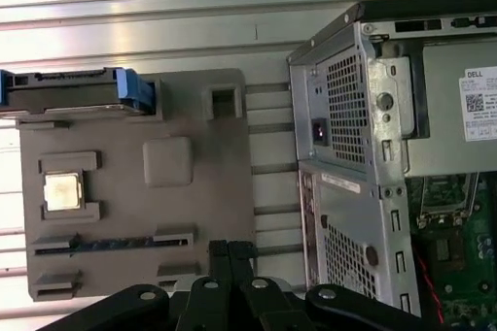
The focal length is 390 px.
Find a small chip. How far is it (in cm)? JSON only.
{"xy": [62, 187], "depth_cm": 35.1}
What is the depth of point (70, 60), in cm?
37.7
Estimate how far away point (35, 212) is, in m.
0.361
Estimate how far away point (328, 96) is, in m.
0.314
